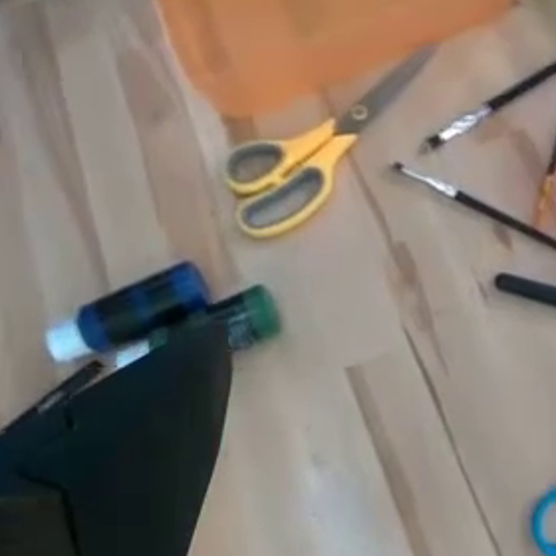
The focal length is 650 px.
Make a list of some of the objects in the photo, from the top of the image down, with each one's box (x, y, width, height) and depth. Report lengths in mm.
- yellow scissors: [224, 46, 211, 192]; 449 mm
- blue paint bottle: [46, 262, 162, 99]; 400 mm

